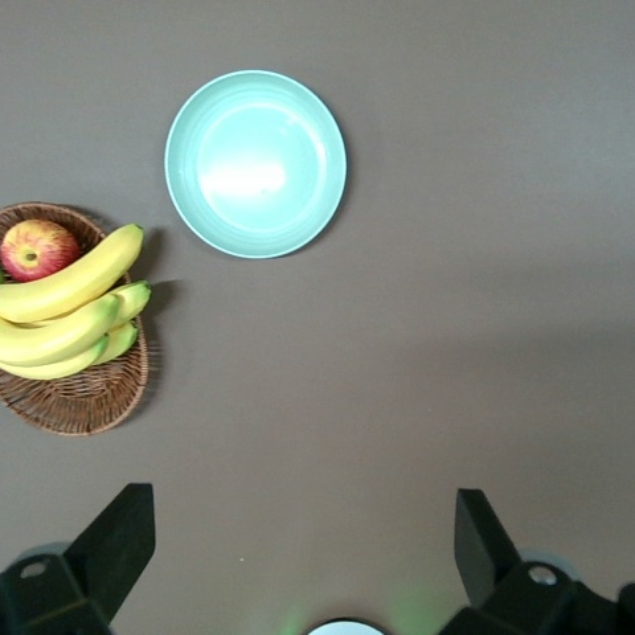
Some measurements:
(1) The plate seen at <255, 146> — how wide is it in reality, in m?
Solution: Close to 0.197 m.
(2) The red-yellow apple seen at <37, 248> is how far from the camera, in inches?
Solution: About 21.1 in from the camera.
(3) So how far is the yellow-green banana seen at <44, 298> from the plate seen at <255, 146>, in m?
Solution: About 0.276 m apart.
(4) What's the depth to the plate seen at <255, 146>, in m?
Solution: Roughly 0.570 m.
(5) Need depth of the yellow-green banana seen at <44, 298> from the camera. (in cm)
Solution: 52.5 cm from the camera.
